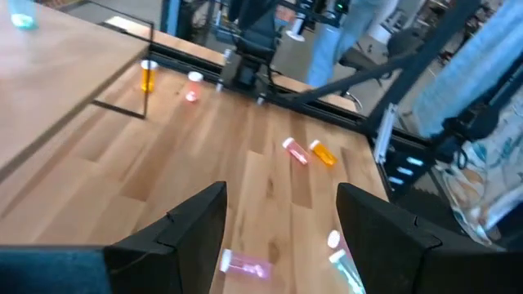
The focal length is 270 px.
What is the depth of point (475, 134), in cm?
68.3
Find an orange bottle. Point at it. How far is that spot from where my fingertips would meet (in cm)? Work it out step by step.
Where the fingertips would meet: at (287, 195), depth ≈ 11.0 cm
Orange bottle: at (319, 148), depth ≈ 57.7 cm
Ahead = object depth - fingertip depth = 57.7 - 11.0 = 46.7 cm
Right of the fingertips ≈ 11.2 cm
Down from the fingertips ≈ -2.1 cm
Total distance = sqrt(ahead^2 + right^2 + down^2) = sqrt(46.7^2 + 11.2^2 + (-2.1)^2) = 48.1 cm
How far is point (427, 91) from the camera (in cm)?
303.0
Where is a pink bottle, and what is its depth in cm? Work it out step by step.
Location: (292, 147)
Edge pixels: (285, 140), (307, 162)
Size in pixels = sqrt((307 - 285)^2 + (162 - 140)^2) = 31 px
Real size ≈ 6.4 cm
Depth = focal length * real size / size in pixels = 270 * 6.4 / 31 = 55.7 cm
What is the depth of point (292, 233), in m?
0.42
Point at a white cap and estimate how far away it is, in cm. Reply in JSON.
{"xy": [194, 76], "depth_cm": 54.6}
